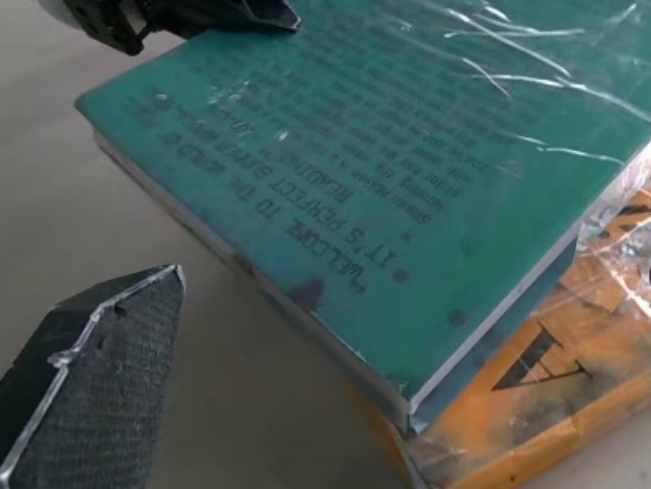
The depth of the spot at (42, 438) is 64 millimeters.
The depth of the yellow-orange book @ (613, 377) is 192 millimeters.
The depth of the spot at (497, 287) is 152 millimeters.
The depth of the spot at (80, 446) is 71 millimeters.
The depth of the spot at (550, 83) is 190 millimeters.
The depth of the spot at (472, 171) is 175 millimeters.
